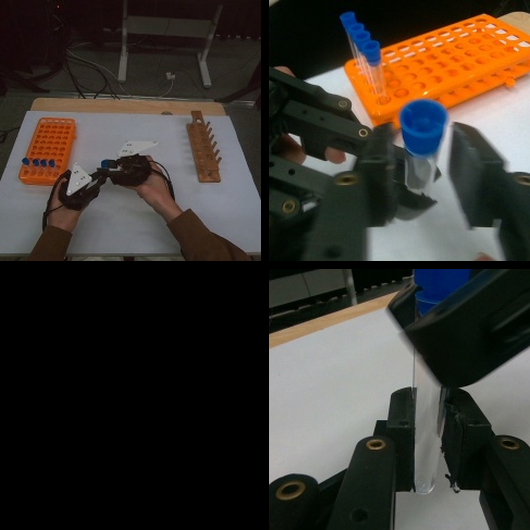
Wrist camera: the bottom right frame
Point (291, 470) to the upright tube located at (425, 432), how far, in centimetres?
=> 16.3 cm
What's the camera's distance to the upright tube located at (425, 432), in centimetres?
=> 8.8 cm
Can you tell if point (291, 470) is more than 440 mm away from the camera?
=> no
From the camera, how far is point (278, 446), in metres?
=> 0.225 m
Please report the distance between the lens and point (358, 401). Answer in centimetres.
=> 26.4 cm
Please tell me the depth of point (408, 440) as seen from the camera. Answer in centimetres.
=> 7.8 cm
